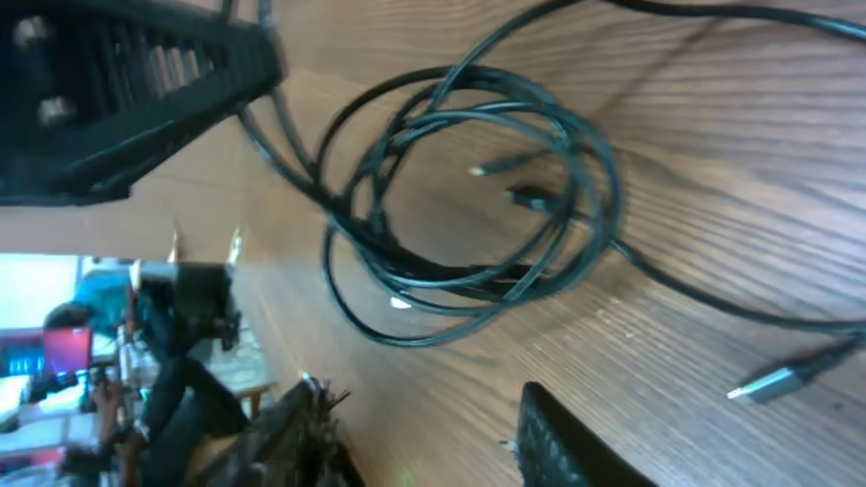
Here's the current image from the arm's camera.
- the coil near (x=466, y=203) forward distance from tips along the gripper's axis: 25.3 centimeters
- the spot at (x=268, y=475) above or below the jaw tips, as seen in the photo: below
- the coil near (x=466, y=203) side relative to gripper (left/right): right
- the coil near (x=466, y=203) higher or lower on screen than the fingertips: higher
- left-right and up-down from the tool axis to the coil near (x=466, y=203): 2.7 centimeters to the right and 4.5 centimeters down
